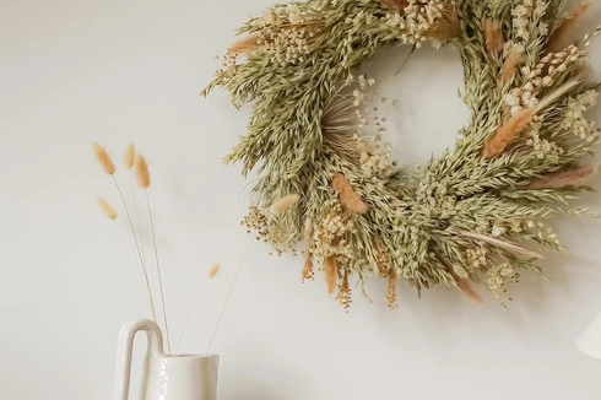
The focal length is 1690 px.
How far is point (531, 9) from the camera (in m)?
1.693
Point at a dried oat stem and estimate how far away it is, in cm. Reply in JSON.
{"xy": [145, 188], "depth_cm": 170.5}
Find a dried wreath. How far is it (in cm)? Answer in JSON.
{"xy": [456, 183], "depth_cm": 169.1}
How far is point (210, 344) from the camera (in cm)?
174.9
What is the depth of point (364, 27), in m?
1.692
